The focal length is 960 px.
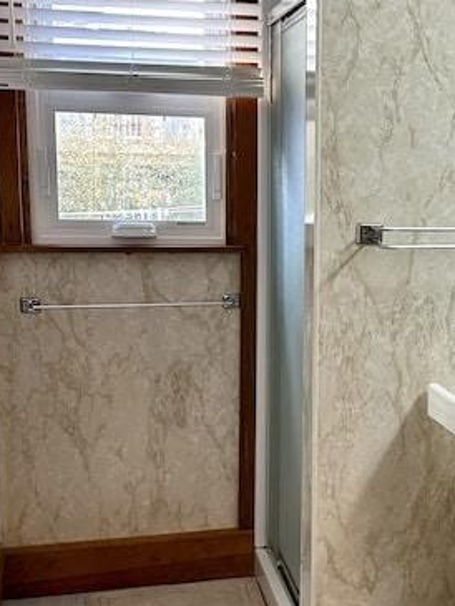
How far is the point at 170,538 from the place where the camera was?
3.43 metres

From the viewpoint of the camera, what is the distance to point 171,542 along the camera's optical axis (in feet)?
11.2

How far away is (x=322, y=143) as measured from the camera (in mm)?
2194

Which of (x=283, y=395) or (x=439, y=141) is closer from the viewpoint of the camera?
(x=439, y=141)

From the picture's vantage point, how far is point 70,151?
3236mm

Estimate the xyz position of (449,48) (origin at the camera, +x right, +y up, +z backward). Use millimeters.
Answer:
(517, 593, -2210)

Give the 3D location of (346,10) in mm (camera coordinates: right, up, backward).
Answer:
(269, 660, -2167)

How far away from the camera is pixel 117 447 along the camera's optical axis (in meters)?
3.38

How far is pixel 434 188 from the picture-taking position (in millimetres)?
2244

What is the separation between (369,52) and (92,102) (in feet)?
4.24

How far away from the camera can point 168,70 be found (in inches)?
126

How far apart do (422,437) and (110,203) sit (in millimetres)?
1451

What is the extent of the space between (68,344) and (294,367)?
2.62 feet

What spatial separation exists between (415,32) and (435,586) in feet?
4.48

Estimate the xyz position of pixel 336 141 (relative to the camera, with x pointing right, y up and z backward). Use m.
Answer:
(0.25, 0.37, -2.20)

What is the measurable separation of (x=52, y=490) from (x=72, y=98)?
133cm

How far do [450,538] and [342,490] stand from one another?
32 centimetres

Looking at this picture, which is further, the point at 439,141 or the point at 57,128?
the point at 57,128

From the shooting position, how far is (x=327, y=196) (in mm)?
2211

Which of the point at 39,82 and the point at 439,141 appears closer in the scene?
the point at 439,141

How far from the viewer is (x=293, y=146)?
2999 millimetres
